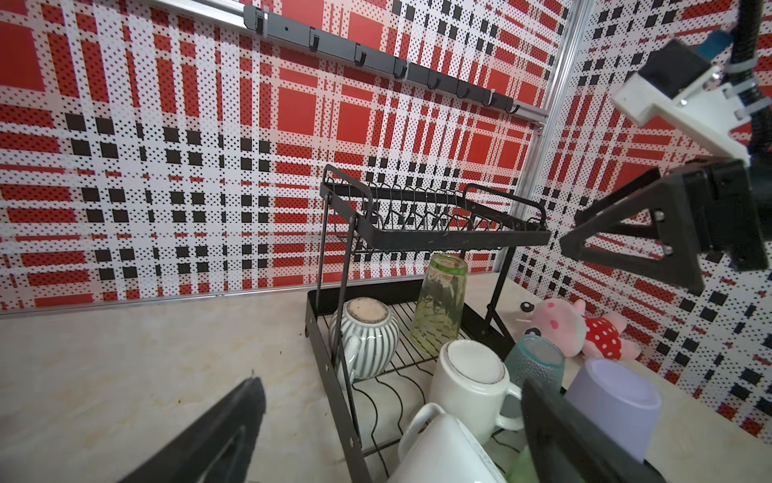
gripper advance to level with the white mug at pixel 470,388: 13.0 cm
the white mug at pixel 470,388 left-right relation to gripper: right
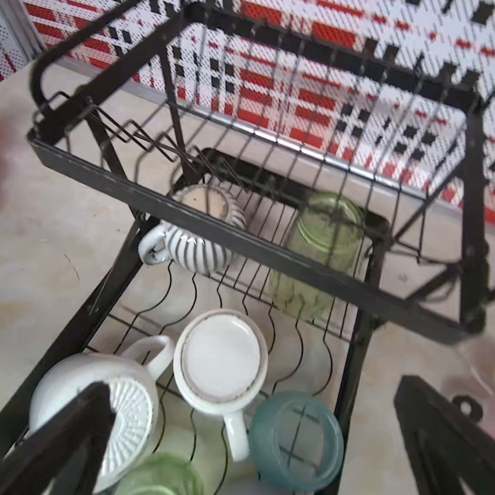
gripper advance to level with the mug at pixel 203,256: 23.2 cm
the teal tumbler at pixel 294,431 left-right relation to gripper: right
